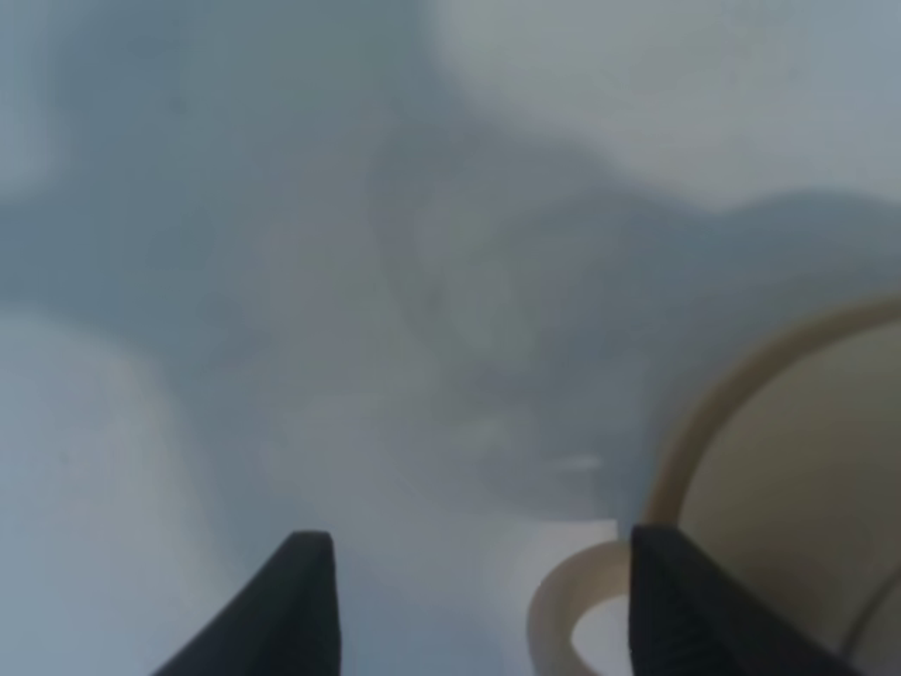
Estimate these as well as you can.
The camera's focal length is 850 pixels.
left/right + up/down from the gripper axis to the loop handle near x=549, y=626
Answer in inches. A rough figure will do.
Right by 1 in, down by 3 in.
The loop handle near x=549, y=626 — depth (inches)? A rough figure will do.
Approximately 8 in.
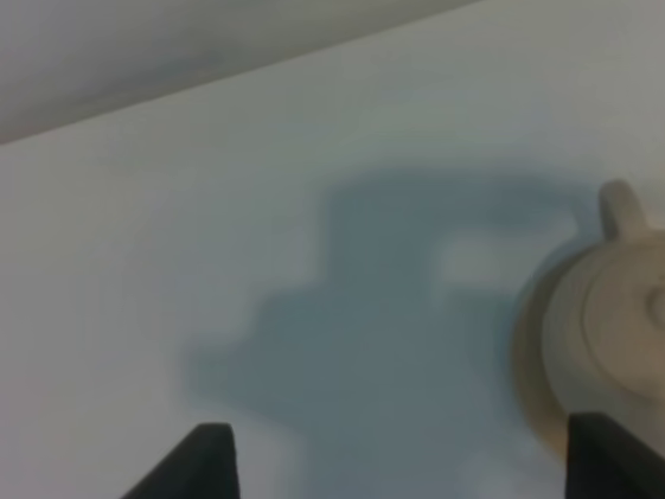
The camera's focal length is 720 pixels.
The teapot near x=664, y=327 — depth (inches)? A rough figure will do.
Approximately 10 in.
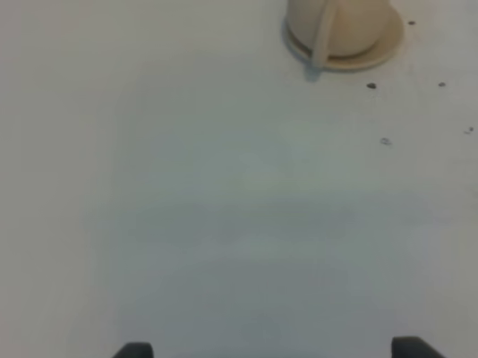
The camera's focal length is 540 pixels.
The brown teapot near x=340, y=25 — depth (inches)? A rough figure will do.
Approximately 18 in.
